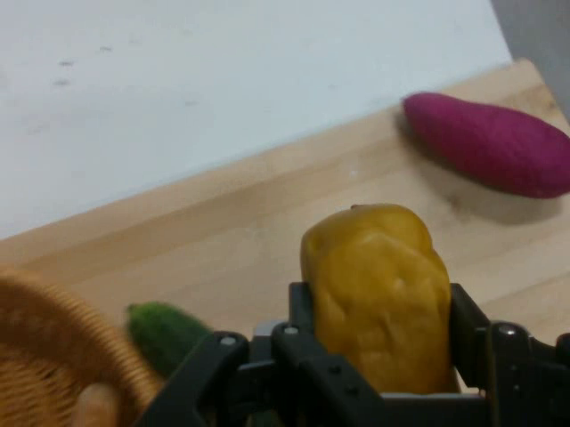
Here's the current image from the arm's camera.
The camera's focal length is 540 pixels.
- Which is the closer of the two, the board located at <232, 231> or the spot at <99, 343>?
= spot at <99, 343>
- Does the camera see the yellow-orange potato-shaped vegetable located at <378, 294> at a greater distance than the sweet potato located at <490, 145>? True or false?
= false
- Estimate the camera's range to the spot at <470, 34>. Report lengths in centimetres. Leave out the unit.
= 40.2
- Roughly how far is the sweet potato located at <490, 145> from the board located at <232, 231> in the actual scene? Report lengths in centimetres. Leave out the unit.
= 16.4
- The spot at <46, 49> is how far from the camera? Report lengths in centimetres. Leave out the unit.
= 40.6
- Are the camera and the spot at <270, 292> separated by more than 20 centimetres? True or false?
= true
